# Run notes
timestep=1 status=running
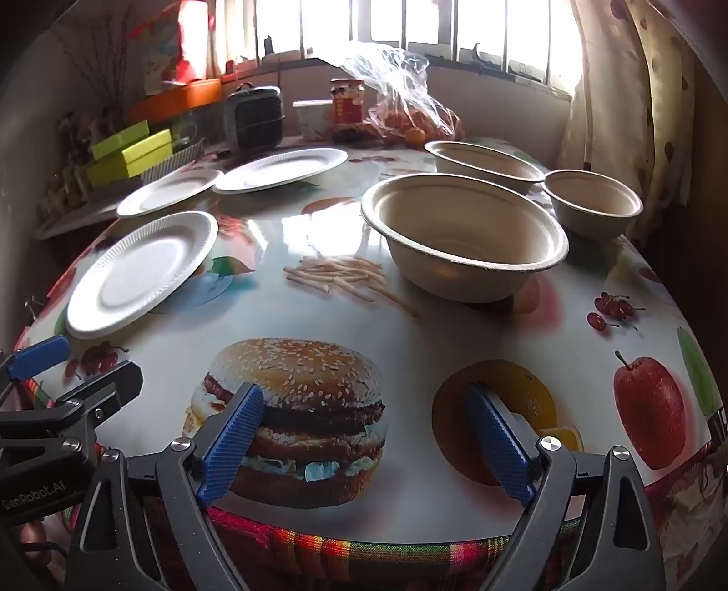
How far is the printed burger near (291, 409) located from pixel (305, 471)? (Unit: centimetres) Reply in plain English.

Straight line: 2.9 cm.

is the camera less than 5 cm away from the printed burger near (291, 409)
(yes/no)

no

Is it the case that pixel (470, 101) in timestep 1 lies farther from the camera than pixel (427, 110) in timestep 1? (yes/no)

yes

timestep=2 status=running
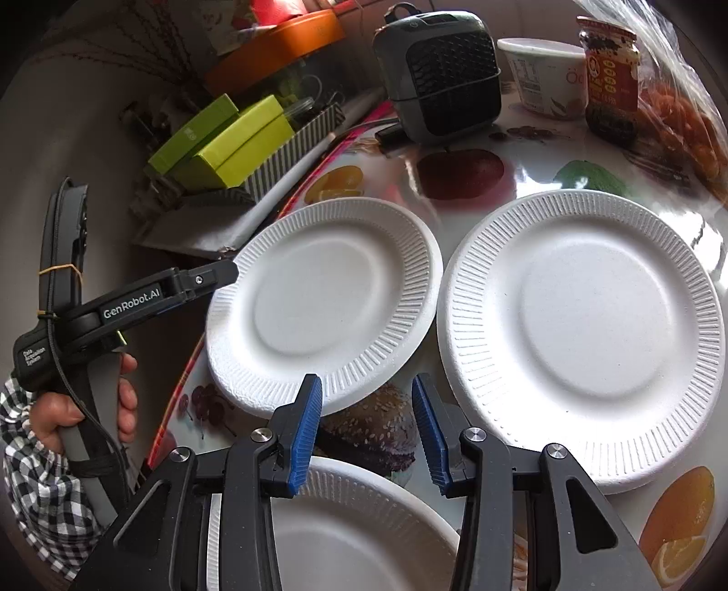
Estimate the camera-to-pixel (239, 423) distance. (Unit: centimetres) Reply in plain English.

The camera is 16.7 cm from pixel (239, 423).

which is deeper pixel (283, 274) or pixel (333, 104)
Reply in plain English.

That would be pixel (333, 104).

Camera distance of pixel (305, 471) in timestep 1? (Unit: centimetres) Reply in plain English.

Looks like 9.6 cm.

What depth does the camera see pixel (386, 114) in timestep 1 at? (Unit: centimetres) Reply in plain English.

Estimated at 44.8 cm.

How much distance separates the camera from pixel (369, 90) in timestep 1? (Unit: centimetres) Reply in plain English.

Close to 50.1 cm.

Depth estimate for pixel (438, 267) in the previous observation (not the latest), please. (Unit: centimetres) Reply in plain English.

I'd estimate 13.1 cm.

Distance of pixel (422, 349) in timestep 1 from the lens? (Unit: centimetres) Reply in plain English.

Its depth is about 13.9 cm.

